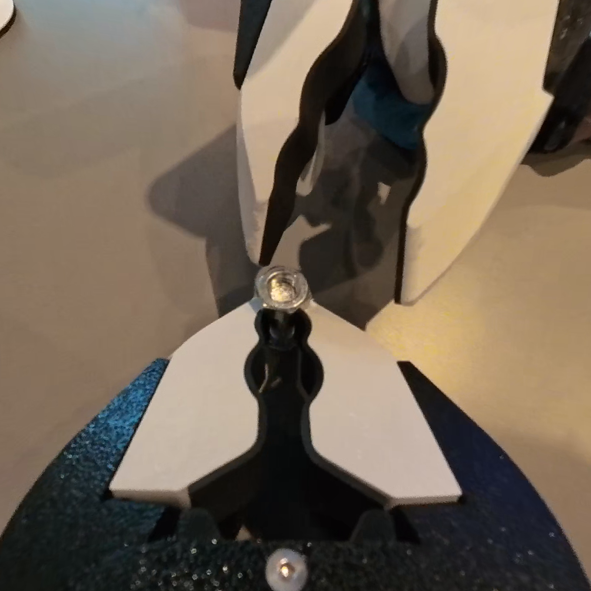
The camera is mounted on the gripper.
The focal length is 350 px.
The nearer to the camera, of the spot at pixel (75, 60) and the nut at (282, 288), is the nut at (282, 288).
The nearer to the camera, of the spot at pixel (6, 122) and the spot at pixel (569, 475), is the spot at pixel (569, 475).
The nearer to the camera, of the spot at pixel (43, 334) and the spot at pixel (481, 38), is the spot at pixel (481, 38).
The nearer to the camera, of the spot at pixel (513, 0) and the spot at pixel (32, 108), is the spot at pixel (513, 0).
